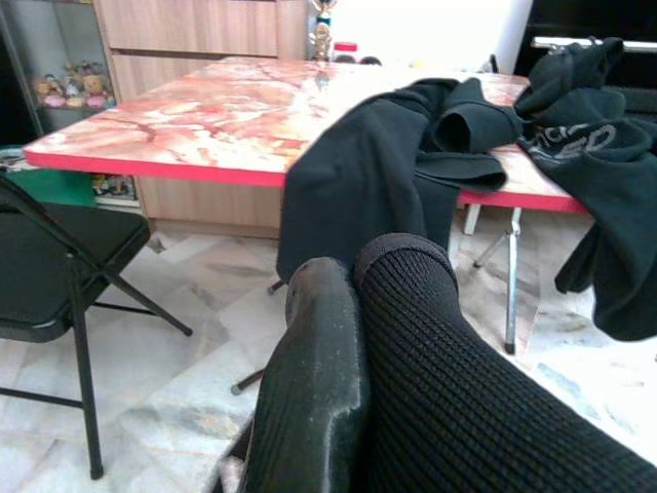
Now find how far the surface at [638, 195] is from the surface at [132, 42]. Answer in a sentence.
The surface at [638, 195] lies at a distance from the surface at [132, 42] of about 133.0 cm.
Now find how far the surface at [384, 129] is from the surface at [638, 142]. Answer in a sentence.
The surface at [384, 129] lies at a distance from the surface at [638, 142] of about 26.9 cm.
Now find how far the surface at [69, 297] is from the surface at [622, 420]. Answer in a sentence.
The surface at [69, 297] lies at a distance from the surface at [622, 420] of about 125.2 cm.
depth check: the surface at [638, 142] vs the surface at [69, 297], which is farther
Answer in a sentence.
As for the surface at [638, 142] and the surface at [69, 297], the farther away is the surface at [69, 297].
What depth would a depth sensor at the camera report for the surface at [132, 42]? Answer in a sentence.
The estimated depth of the surface at [132, 42] from the camera is 122.7 cm.
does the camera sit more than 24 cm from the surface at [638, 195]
yes
